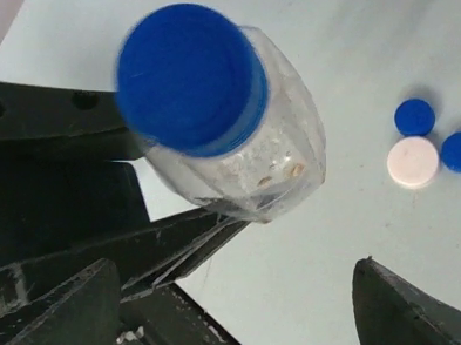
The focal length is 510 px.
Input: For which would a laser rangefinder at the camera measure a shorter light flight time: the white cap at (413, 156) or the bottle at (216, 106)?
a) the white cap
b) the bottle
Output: b
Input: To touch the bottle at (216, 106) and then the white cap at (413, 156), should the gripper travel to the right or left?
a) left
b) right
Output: b
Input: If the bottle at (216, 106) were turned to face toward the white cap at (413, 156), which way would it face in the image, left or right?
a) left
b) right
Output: b
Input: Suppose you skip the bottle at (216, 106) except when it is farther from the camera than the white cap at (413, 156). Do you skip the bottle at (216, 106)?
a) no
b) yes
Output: b
